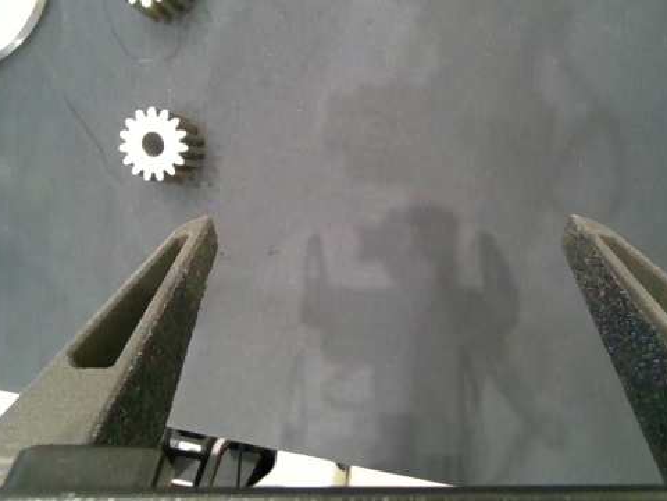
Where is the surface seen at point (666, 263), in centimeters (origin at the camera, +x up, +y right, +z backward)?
(-0.8, 19.0, -25.0)

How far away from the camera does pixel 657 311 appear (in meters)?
0.08

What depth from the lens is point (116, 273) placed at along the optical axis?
30.1cm

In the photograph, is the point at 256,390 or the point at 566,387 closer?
the point at 566,387

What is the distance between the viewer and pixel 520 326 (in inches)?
10.44

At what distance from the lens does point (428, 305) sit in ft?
0.89

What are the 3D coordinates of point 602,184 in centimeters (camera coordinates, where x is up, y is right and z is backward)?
(3.8, 15.3, -25.1)

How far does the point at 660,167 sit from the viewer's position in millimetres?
245

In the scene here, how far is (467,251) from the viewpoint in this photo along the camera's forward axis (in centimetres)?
26.6

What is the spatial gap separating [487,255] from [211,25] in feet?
0.71

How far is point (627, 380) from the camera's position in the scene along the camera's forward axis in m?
0.09

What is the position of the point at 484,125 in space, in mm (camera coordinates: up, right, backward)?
(72, 87, -257)

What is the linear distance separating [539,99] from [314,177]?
0.449 ft

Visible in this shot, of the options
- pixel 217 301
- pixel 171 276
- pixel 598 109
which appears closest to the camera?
pixel 171 276

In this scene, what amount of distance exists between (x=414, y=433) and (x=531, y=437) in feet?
0.23

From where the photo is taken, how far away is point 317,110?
271 mm

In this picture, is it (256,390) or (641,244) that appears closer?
(641,244)

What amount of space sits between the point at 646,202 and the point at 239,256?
0.24 metres

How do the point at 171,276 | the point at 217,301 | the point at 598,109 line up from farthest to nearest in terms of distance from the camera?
the point at 217,301
the point at 598,109
the point at 171,276

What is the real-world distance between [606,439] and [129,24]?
38.6 centimetres

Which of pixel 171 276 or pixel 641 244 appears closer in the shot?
pixel 171 276

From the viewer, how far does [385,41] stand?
26.1 cm

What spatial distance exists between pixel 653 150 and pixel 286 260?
221mm
